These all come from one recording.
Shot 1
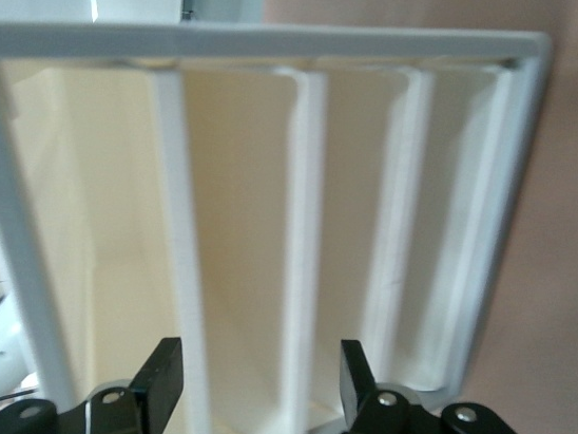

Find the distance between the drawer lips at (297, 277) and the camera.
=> 9.2 inches
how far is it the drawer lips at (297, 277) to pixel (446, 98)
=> 5.4 inches
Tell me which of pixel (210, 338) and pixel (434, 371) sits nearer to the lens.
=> Pixel (210, 338)
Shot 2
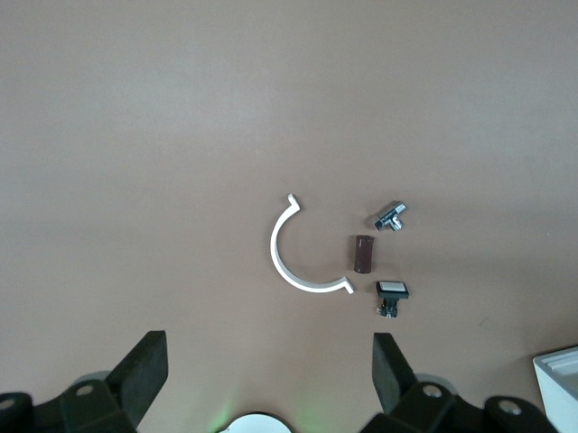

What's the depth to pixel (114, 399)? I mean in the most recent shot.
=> 4.0 inches
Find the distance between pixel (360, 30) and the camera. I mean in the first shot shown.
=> 7.3 inches
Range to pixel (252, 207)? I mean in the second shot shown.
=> 23.9 inches
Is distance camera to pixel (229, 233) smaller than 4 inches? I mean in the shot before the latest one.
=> No
